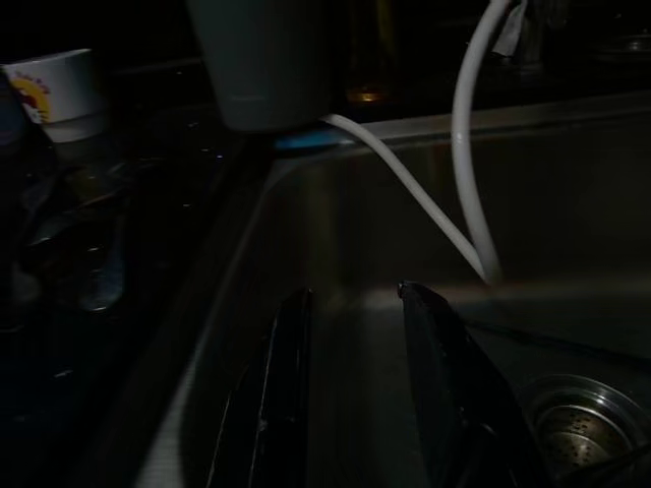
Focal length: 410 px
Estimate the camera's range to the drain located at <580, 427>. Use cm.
~34.9 cm

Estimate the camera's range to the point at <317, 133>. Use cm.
~39.8 cm

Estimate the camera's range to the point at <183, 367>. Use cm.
~18.3 cm

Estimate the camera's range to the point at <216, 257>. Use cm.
~24.3 cm

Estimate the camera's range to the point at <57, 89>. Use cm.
~41.5 cm

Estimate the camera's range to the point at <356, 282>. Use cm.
~44.1 cm

